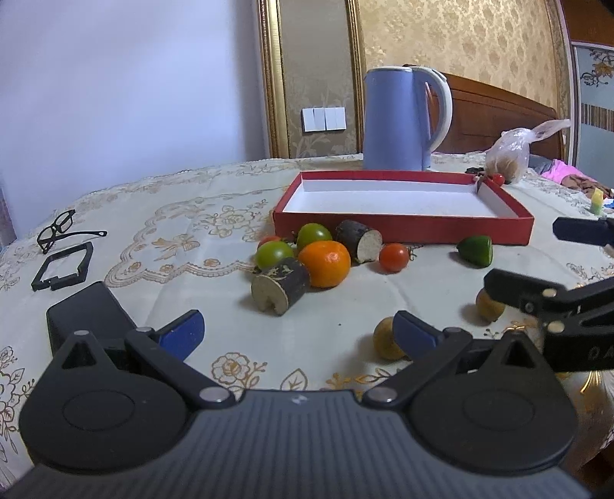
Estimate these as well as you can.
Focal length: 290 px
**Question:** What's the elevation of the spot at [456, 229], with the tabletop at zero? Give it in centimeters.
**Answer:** 2.1 cm

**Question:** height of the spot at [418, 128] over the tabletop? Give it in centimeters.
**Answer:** 10.2 cm

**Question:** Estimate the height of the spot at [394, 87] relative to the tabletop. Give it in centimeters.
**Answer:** 18.3 cm

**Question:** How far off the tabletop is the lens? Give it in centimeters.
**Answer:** 14.5 cm

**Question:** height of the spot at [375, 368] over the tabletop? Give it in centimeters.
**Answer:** 0.0 cm

